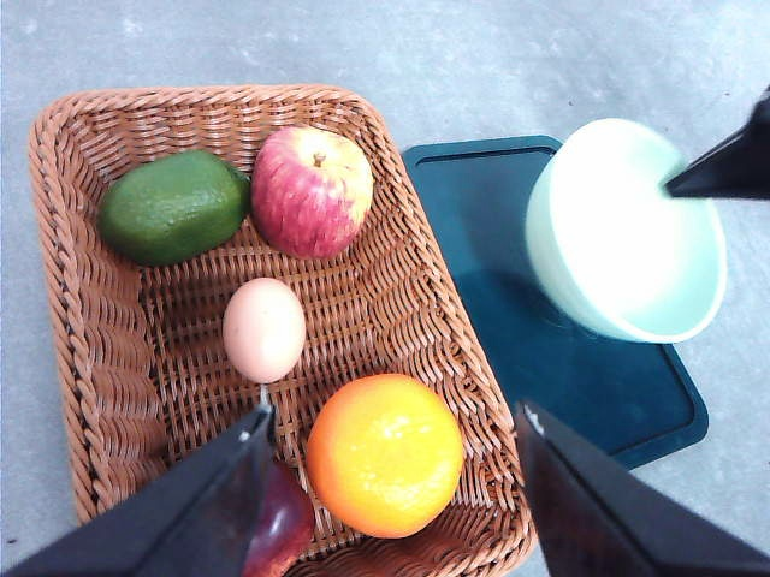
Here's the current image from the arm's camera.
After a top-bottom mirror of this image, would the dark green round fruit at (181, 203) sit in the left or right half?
left
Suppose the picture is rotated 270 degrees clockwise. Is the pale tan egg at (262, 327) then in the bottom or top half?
bottom
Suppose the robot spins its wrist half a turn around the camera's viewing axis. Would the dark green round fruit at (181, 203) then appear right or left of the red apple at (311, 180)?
right
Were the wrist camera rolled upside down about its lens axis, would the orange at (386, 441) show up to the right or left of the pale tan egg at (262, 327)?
left
